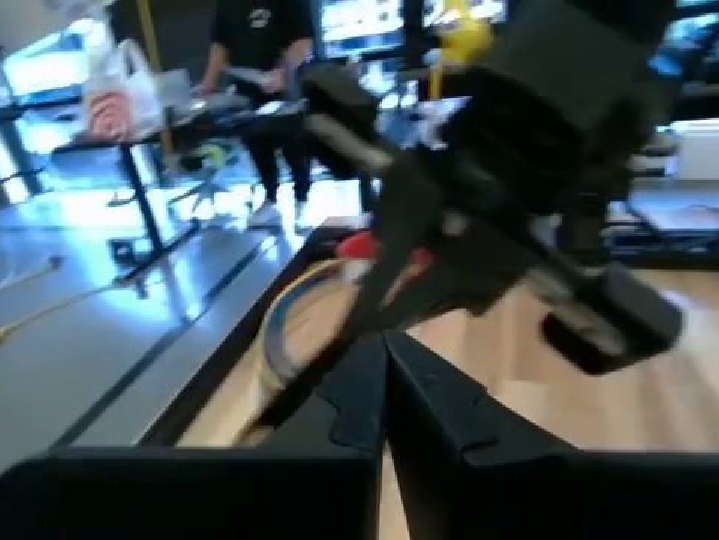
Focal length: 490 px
how far away is the point at [122, 308] from the camera in this shot
A rough figure will do. Spell it out.

Two hundred forty-two centimetres

Where along the depth axis is the point at [69, 206], counting from the camera? A rough figure will do. Spell it out.

Three hundred ninety-three centimetres

Which is the far one, the point at [694, 189] or the point at [688, 357]?

The point at [694, 189]

Find the depth of the point at [433, 402]. A rough figure will do. Spell it out.

Seven centimetres

Estimate depth: the point at [9, 236]. A rough figure will do. Spell it out.

Three hundred sixty centimetres

I'm wondering how far the point at [9, 236] is from the point at [694, 189]. A rough figure will do. Spell it out.

Four hundred sixty centimetres

Tell me how far it is between the point at [122, 308] and the point at [688, 357]. A rough figure will do. Spell it out.

Two hundred forty-nine centimetres

